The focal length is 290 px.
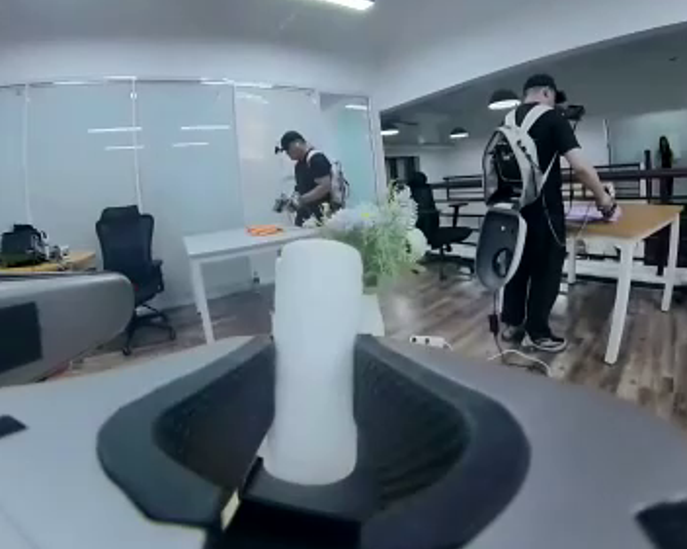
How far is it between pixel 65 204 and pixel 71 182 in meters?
0.204

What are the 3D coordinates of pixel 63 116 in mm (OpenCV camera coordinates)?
(-2539, -1267, 1731)

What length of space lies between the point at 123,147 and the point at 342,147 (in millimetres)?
2594

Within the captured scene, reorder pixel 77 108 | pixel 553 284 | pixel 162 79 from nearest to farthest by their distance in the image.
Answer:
1. pixel 553 284
2. pixel 77 108
3. pixel 162 79

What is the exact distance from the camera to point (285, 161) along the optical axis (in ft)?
10.287

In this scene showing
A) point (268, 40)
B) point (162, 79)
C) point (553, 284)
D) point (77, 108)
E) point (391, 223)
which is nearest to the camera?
point (391, 223)

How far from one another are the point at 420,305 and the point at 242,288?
5.926 feet

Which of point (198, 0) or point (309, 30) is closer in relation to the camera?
point (198, 0)

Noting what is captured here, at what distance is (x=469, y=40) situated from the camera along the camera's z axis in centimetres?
240.8

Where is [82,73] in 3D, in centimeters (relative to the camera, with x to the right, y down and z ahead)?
(-244.2, -172.1, 171.1)

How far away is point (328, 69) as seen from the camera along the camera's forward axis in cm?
318.2

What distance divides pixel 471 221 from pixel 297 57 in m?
2.955

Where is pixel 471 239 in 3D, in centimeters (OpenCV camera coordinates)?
(162.6, -39.5, 365.8)

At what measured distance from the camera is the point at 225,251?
68.91 inches

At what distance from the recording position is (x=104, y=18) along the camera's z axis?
161.7 cm

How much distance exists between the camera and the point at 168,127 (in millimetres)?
2318

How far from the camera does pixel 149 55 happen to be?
2.007m

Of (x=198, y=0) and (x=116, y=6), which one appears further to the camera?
(x=198, y=0)

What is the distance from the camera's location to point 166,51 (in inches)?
82.28

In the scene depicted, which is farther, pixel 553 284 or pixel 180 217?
pixel 180 217

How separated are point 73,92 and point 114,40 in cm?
67.8

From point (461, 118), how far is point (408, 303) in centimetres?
432.0

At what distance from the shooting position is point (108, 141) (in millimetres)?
2036
